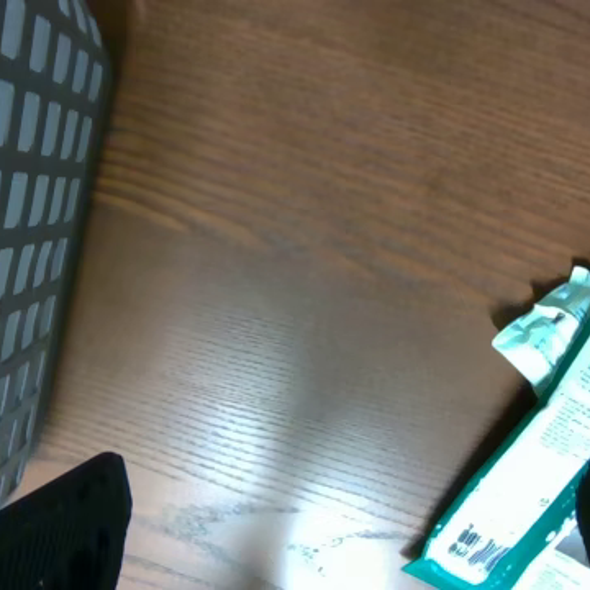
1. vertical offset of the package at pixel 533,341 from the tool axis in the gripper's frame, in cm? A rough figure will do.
down by 11 centimetres
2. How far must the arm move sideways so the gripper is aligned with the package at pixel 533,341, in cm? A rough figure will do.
right by 13 centimetres
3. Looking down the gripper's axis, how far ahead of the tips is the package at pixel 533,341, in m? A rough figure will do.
0.24 metres
